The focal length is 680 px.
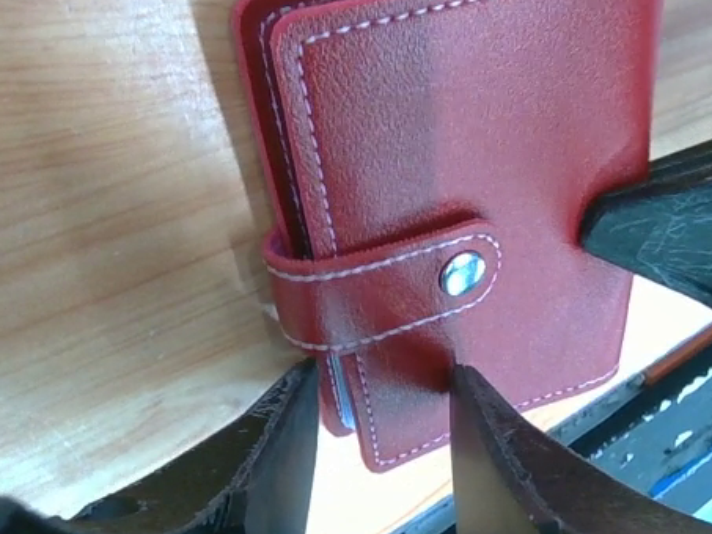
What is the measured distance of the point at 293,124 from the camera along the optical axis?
0.109 meters

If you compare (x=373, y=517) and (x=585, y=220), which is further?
(x=373, y=517)

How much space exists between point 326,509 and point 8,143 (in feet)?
0.403

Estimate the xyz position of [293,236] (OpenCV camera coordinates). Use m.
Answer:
(-0.011, -0.005, 0.124)

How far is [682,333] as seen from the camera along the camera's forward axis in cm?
25.1

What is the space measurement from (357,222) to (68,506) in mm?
81

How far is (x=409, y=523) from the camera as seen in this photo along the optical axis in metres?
0.215

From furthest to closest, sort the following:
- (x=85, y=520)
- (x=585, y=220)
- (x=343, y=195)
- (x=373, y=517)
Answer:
(x=373, y=517), (x=585, y=220), (x=343, y=195), (x=85, y=520)

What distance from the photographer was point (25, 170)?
0.339ft

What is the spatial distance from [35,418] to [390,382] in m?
0.069

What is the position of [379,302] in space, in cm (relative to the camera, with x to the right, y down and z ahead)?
(0.5, 0.7, 13.1)

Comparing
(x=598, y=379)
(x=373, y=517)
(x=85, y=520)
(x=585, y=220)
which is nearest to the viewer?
(x=85, y=520)

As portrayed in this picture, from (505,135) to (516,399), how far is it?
0.232 feet

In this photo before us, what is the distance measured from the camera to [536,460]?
0.088 m

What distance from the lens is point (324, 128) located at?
0.111 meters

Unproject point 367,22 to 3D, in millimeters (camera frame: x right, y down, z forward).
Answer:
(2, -37, 105)

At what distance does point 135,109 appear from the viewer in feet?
0.353

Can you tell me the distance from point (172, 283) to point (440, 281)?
51 millimetres

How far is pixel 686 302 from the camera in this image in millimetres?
239

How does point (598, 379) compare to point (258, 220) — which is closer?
point (258, 220)

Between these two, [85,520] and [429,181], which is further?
[429,181]

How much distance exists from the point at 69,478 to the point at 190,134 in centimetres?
7.2

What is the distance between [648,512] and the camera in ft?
0.233
